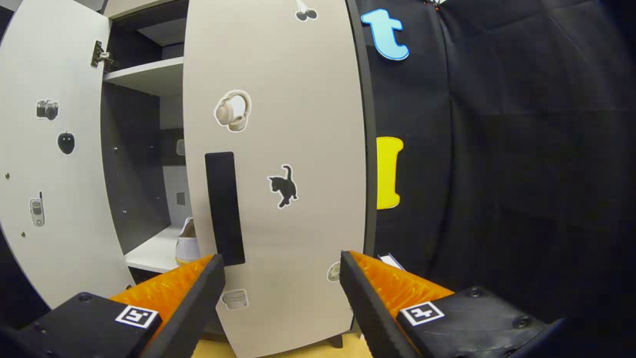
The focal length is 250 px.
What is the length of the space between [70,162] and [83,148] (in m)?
0.04

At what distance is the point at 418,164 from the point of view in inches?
39.55

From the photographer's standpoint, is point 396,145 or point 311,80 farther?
point 396,145

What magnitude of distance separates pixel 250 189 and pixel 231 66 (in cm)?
20.0

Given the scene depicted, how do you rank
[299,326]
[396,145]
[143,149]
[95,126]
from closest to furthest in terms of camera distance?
1. [95,126]
2. [299,326]
3. [143,149]
4. [396,145]

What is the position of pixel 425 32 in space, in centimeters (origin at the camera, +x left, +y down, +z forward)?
(-54.8, -74.1, 89.8)

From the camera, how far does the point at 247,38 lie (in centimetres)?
29.4

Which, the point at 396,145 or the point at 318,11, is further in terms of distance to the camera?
the point at 396,145

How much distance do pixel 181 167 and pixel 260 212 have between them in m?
0.42

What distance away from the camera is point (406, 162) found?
3.251 ft

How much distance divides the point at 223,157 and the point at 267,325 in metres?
0.38

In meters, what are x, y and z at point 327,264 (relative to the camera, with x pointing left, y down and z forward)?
(-0.020, 0.165, 0.401)

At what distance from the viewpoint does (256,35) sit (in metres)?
0.30

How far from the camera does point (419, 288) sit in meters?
0.10

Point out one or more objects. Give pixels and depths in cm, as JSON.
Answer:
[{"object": "black handle", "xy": [224, 209], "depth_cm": 32.4}, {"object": "shoe cabinet", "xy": [146, 86], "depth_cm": 43.3}]

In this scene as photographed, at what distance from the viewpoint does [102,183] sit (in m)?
0.34

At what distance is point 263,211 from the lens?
0.35 m

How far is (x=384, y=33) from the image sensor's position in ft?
2.80
